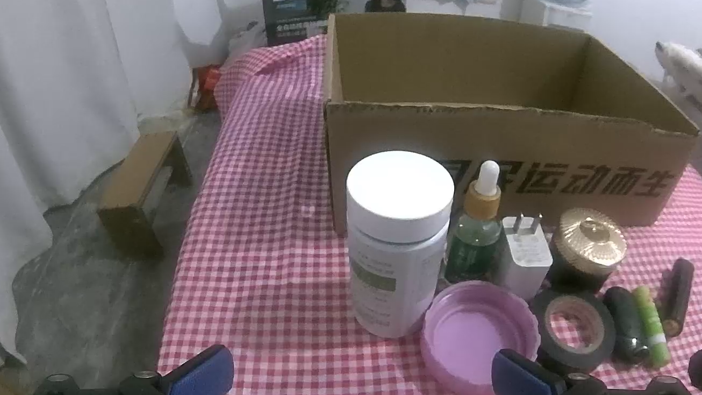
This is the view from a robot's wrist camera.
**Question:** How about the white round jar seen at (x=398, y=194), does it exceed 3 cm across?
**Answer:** Yes

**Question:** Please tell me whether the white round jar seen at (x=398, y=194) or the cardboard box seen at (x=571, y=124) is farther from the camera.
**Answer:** Of the two, the white round jar seen at (x=398, y=194) and the cardboard box seen at (x=571, y=124), the farther is the cardboard box.

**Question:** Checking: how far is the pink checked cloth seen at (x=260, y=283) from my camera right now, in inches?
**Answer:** Along the camera's viewing axis, the pink checked cloth seen at (x=260, y=283) is 10.9 in out.

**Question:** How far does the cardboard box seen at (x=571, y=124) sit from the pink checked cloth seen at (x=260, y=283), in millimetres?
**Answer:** The 3D distance between the pink checked cloth seen at (x=260, y=283) and the cardboard box seen at (x=571, y=124) comes to 239 mm.

